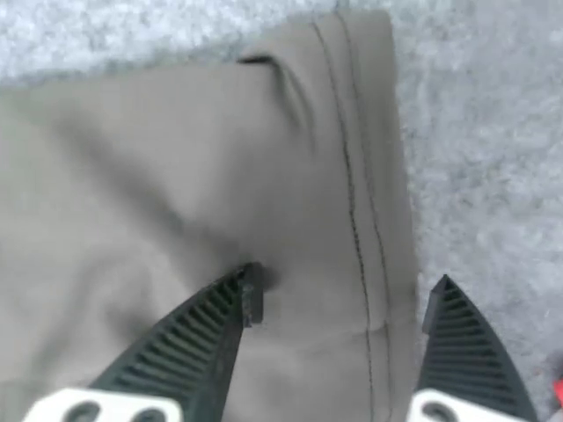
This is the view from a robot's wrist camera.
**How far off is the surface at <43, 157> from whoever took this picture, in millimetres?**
119 millimetres from the camera.

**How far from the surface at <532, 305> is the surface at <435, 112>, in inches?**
I'd say 3.1 inches.

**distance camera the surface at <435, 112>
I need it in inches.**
Close to 4.8 inches.

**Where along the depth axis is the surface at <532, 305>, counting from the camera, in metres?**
Approximately 0.141 metres.

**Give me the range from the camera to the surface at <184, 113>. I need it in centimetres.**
Estimated at 11.7 centimetres.

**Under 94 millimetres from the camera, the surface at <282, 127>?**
no

